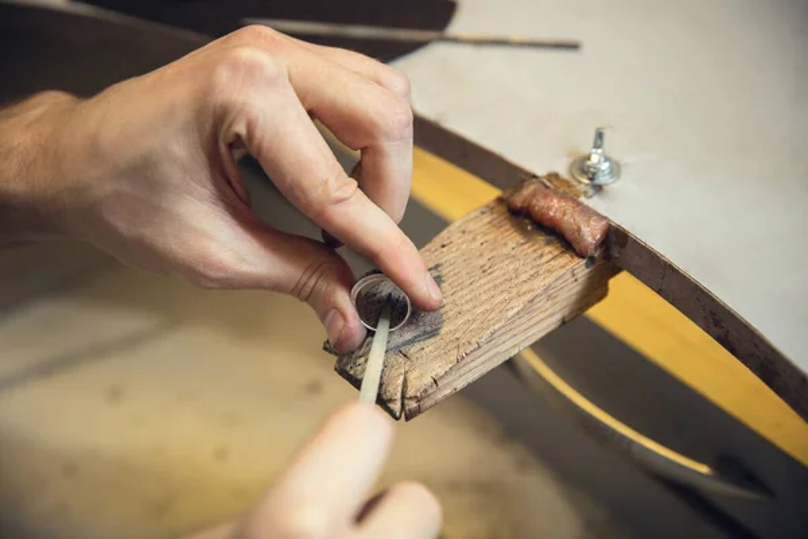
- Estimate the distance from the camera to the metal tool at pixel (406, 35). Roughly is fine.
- 18 in
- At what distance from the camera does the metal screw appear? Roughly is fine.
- 16 in
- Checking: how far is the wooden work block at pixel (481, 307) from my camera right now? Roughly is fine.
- 14 in
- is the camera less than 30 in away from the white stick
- yes
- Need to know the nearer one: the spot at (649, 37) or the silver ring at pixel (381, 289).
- the silver ring at pixel (381, 289)
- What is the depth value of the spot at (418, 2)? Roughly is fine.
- 19 in
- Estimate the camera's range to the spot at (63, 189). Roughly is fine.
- 16 in
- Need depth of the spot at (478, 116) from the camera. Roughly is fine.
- 17 in
